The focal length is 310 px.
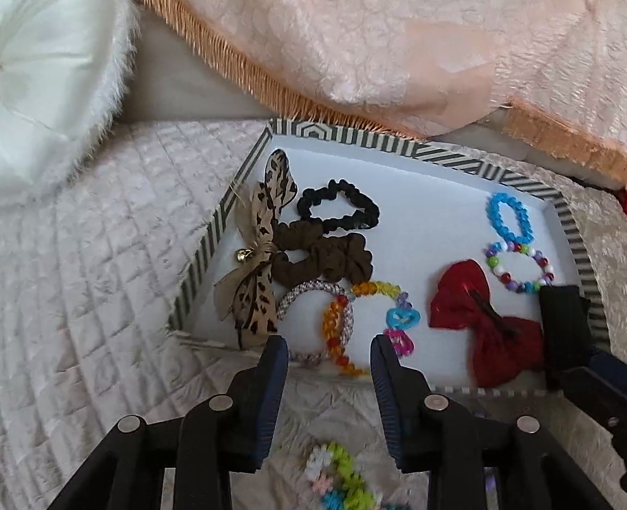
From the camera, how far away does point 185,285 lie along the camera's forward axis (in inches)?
7.24

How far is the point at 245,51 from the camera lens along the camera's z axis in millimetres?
306

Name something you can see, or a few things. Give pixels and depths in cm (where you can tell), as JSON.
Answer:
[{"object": "striped-rim tray", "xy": [209, 238], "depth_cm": 21.0}, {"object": "bright beaded flower bracelet", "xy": [356, 497]}, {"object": "pale braided ring", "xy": [315, 309]}, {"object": "quilted cream cover", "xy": [52, 329]}, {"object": "multicoloured plastic-link bracelet", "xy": [366, 319]}]

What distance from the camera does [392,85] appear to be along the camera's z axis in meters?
0.280

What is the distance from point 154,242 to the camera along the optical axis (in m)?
0.250

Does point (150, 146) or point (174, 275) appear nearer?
point (174, 275)

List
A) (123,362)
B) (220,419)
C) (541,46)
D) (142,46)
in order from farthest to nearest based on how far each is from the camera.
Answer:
1. (142,46)
2. (541,46)
3. (123,362)
4. (220,419)

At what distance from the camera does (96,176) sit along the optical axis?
11.90 inches

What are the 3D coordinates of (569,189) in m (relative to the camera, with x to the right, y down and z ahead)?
(0.370, -0.100, 0.334)

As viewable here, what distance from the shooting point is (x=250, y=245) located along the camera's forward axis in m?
0.231

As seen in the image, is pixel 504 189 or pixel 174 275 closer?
pixel 174 275

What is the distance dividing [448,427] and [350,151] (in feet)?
0.929

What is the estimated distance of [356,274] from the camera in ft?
0.716

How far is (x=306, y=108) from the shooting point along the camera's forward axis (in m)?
0.357

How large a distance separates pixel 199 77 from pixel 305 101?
159 mm

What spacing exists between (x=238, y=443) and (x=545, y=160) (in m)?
0.490

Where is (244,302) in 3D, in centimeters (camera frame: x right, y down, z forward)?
(-4.4, 3.0, 19.3)

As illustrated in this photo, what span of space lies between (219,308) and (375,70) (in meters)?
0.272
